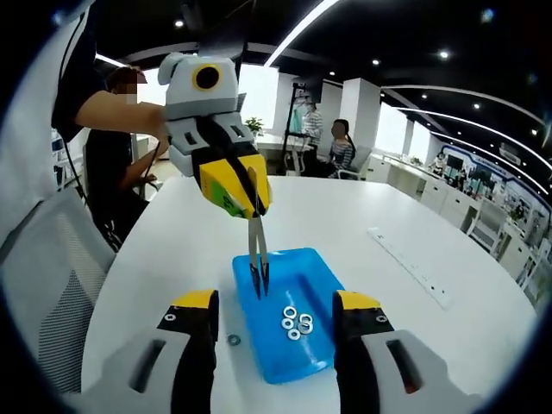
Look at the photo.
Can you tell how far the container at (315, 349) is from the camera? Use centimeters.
16.4
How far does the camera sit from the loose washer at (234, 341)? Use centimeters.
16.8
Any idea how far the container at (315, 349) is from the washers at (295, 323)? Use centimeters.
4.4
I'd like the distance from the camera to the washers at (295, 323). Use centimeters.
19.8
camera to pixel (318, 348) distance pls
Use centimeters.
16.7
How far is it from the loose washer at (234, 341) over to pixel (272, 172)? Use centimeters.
276.9
